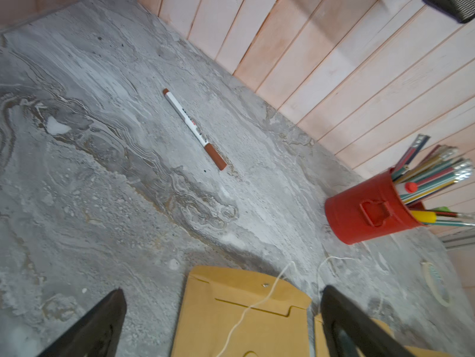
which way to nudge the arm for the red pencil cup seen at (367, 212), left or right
right
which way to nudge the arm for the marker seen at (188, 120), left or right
left
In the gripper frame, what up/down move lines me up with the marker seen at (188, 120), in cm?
up: 3.1cm
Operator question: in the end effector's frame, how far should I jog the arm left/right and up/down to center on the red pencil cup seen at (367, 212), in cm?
right: 23.2cm and down: 9.6cm
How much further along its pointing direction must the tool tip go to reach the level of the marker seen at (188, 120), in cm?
23.6cm
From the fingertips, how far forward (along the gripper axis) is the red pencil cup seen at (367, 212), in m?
0.203m
